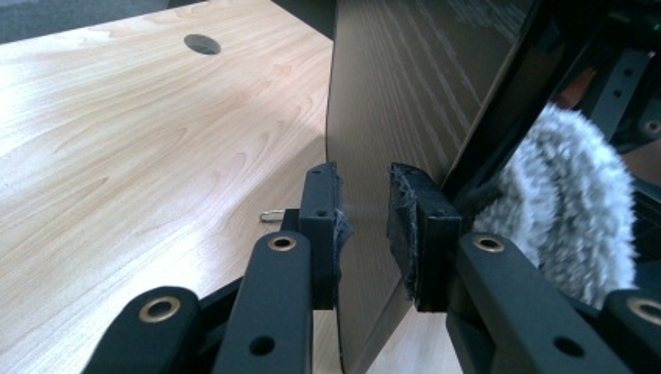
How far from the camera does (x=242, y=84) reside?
447 mm

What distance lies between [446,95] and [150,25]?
488mm

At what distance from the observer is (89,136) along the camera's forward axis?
30.6 cm

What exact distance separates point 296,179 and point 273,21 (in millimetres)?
370

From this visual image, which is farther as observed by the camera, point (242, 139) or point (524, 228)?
point (242, 139)

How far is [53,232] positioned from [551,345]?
0.303 m

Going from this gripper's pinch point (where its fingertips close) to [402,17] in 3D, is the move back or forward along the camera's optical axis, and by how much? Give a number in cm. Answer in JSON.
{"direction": "forward", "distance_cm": 4.3}

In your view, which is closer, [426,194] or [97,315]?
[426,194]

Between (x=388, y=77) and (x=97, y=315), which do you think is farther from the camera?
(x=97, y=315)

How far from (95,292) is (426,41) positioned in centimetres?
25.7

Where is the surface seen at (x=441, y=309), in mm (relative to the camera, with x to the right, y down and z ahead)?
(28, 30, 82)

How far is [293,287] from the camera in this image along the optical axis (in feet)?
0.200

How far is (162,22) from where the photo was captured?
1.526 feet

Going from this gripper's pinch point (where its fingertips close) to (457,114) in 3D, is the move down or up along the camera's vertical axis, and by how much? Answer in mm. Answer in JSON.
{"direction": "up", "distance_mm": 25}

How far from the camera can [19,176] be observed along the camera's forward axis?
10.20 inches

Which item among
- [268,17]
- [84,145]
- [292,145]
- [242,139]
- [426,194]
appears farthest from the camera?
[268,17]

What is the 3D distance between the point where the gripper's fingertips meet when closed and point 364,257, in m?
0.097

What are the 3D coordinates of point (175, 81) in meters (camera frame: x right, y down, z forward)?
(-0.182, -0.124, 0.399)

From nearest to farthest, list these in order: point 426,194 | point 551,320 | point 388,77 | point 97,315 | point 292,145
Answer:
point 551,320
point 426,194
point 388,77
point 97,315
point 292,145

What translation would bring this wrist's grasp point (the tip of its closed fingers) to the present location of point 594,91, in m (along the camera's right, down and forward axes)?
(0.106, -0.049, 0.034)

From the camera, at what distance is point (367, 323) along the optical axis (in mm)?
182

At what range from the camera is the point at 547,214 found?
0.344 feet

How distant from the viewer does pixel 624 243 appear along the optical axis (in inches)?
3.69

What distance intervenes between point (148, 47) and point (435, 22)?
426mm

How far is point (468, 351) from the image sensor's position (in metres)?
0.065

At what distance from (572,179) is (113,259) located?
0.924ft

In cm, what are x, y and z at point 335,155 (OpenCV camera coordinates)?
(0.7, -3.2, 34.5)
